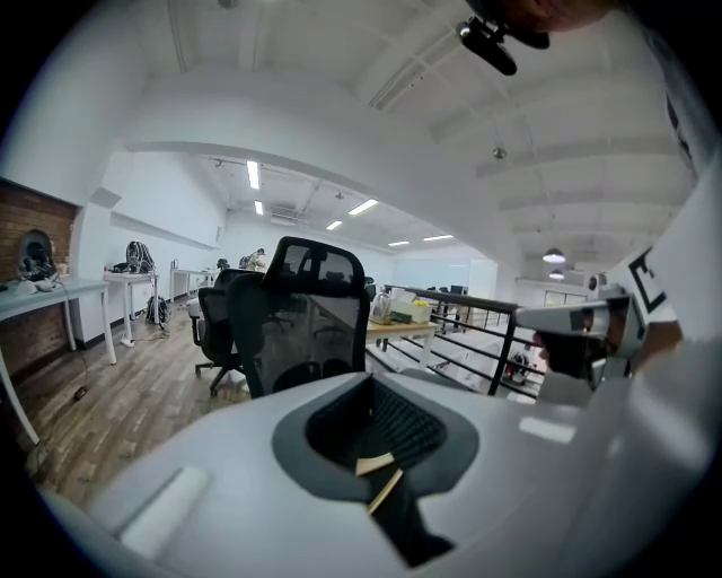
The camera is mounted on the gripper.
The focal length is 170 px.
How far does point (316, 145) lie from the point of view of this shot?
Seen from the camera, point (316, 145) lies at a depth of 148.9 centimetres.
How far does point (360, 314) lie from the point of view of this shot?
Seen from the camera, point (360, 314) lies at a depth of 69.5 centimetres.
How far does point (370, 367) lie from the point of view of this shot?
Seen from the camera, point (370, 367) lies at a depth of 193.9 centimetres.
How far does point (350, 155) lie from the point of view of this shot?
Seen from the camera, point (350, 155) lies at a depth of 169.5 centimetres.
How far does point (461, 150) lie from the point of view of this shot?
Seen from the camera, point (461, 150) lies at a depth of 240.4 centimetres.
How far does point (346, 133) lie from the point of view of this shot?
Seen from the camera, point (346, 133) lies at a depth of 161.2 centimetres.
